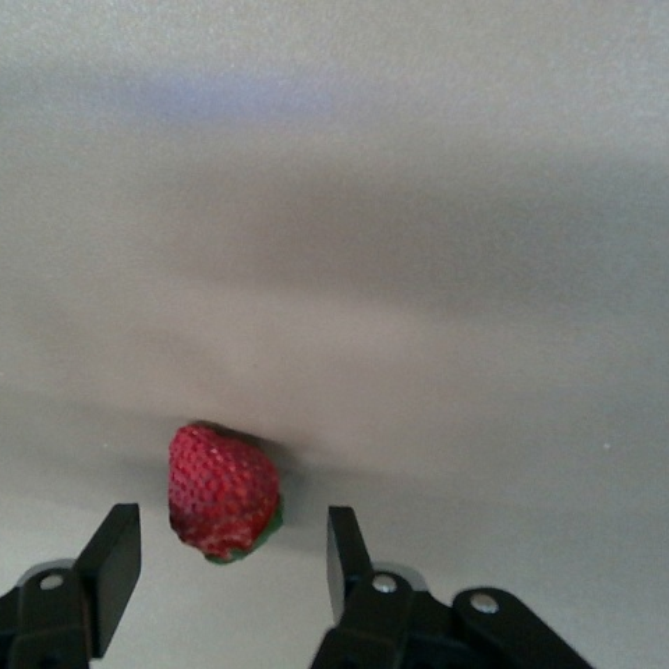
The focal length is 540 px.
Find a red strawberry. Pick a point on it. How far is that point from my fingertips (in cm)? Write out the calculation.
Where the fingertips would meet: at (237, 533), depth ≈ 16.4 cm
Red strawberry: at (223, 480), depth ≈ 14.4 cm
Ahead = object depth - fingertip depth = 14.4 - 16.4 = -2.0 cm
Right of the fingertips ≈ -0.2 cm
Down from the fingertips ≈ -2.1 cm
Straight-line distance = √(ahead² + right² + down²) = √((-2.0)² + (-0.2)² + (-2.1)²) = 2.9 cm
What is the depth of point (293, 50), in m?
0.119
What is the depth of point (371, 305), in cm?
14.2
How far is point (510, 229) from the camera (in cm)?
13.1
